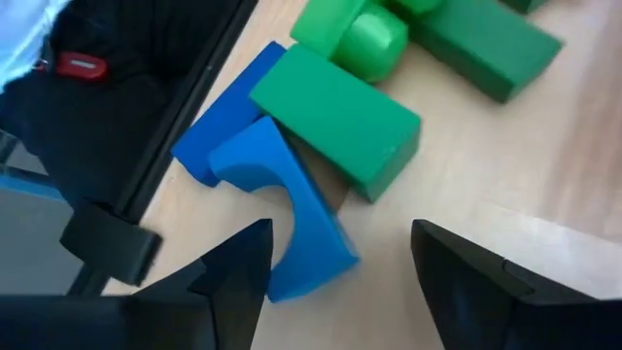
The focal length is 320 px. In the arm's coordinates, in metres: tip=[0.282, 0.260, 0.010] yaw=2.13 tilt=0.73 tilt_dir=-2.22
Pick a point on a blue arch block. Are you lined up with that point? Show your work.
Blue arch block: pixel (315, 233)
Where the gripper would land if lowered straight down: (342, 229)
Offset right in the picture: about -0.007 m
Offset up in the picture: about -0.003 m
Picture right, in the arm's axes = (cos(yaw), sin(yaw)) = (cos(2.13), sin(2.13)) = (-0.531, 0.848)
Picture up, in the arm's axes = (-sin(yaw), cos(yaw)) = (-0.848, -0.531)
Move = offset right * picture right + offset up * picture up = -0.007 * (-0.531, 0.848) + (-0.003) * (-0.848, -0.531) = (0.006, -0.004) m
New position = tip + move = (0.282, 0.260) + (0.006, -0.004) = (0.288, 0.256) m
Distance to move = sqrt(0.006^2 + (-0.004)^2) = 0.007 m
Lined up (within 0.02 m)? 0.007 < 0.02, so yes
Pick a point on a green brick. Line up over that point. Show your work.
Green brick: pixel (341, 126)
Where the gripper would land if lowered straight down: (342, 229)
Offset right in the picture: about 0.004 m
Offset up in the picture: about 0.032 m
Picture right, in the arm's axes = (cos(yaw), sin(yaw)) = (cos(2.13), sin(2.13)) = (-0.531, 0.848)
Picture up, in the arm's axes = (-sin(yaw), cos(yaw)) = (-0.848, -0.531)
Move = offset right * picture right + offset up * picture up = 0.004 * (-0.531, 0.848) + 0.032 * (-0.848, -0.531) = (-0.029, -0.014) m
New position = tip + move = (0.282, 0.260) + (-0.029, -0.014) = (0.253, 0.246) m
Distance to move = sqrt((-0.029)^2 + (-0.014)^2) = 0.032 m
Lined up before moving (within 0.02 m)? 0.032 >= 0.02, so no
